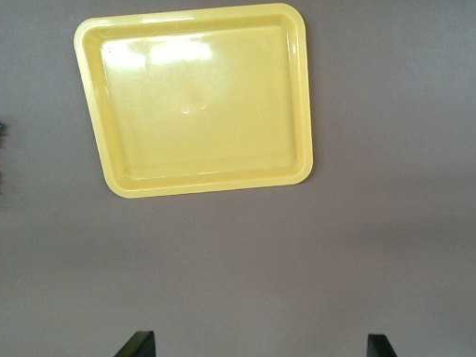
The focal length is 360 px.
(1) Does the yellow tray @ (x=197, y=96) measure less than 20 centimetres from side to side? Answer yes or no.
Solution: no
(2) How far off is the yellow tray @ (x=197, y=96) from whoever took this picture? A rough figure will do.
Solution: 57 centimetres
